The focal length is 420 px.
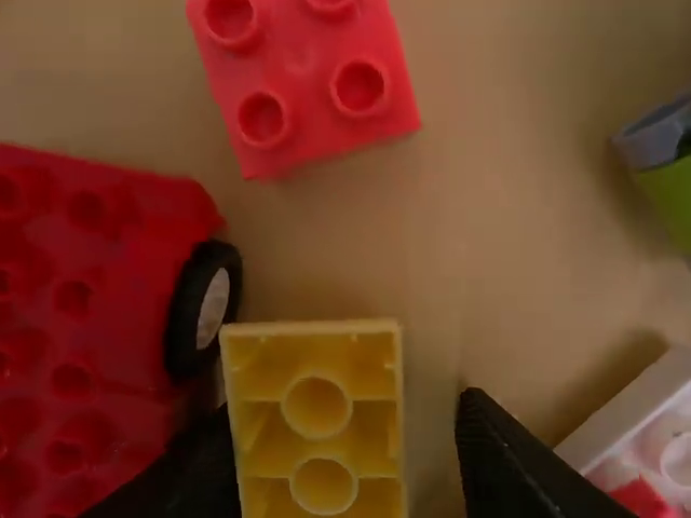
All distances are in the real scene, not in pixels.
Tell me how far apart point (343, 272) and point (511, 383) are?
0.047 meters

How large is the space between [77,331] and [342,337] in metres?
0.050

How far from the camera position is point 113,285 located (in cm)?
7.5

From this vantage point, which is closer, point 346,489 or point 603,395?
point 346,489

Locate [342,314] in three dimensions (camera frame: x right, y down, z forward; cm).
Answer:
(-0.3, 1.2, 9.9)

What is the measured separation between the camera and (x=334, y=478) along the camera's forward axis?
0.075 metres

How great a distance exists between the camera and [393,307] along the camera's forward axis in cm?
9.7

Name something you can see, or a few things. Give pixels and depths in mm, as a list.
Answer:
- yellow brick (315,442): 74 mm

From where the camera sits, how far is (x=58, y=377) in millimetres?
80

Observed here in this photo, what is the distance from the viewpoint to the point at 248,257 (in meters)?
0.098

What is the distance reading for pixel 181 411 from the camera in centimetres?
8.5

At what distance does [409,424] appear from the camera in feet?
0.337

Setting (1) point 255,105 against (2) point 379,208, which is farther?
(2) point 379,208

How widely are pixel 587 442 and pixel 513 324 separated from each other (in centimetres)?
2.9

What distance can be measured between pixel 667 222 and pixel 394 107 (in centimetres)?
5.4

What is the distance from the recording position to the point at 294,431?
0.071m

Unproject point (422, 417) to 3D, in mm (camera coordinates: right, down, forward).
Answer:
(16, 37, 102)
